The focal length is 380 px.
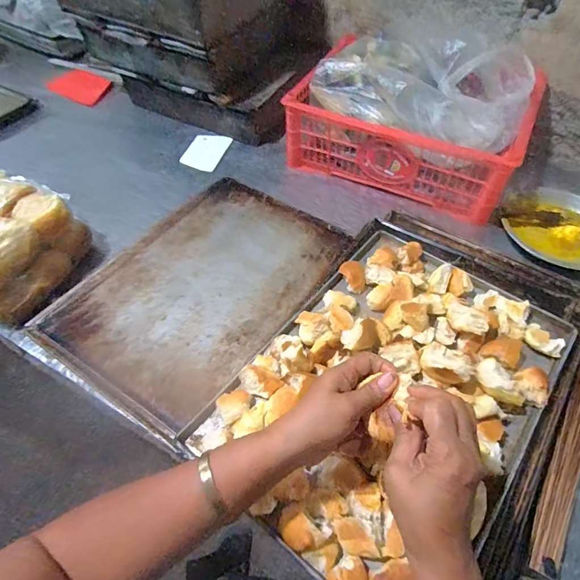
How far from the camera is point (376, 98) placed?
0.706 metres

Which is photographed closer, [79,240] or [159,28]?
[79,240]

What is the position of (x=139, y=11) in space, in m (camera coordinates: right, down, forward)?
(-0.278, -0.519, 0.752)

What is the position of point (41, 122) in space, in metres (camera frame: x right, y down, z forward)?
(-0.599, -0.402, 0.973)

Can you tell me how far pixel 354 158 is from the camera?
0.745 metres

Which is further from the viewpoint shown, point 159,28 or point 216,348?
point 159,28

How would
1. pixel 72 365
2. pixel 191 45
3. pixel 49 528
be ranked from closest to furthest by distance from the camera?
pixel 49 528, pixel 72 365, pixel 191 45

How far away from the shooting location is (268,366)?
47.5cm

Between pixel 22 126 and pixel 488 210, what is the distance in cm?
106.7

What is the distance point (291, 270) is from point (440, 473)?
0.441 metres

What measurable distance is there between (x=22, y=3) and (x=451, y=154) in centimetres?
112.2

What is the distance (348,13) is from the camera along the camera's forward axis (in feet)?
2.893

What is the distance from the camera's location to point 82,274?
2.235 feet

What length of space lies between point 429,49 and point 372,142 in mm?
209

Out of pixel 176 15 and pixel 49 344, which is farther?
pixel 176 15

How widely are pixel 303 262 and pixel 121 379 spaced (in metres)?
0.337

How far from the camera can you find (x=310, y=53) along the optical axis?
3.004 feet

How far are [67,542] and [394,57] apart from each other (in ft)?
2.797

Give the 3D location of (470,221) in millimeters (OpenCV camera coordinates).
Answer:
(335, -125, 693)

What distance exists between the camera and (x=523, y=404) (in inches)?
17.07

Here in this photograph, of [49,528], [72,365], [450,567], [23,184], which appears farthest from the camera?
[23,184]

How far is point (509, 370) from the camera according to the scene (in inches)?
18.23

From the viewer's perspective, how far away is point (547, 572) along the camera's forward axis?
36.9 cm
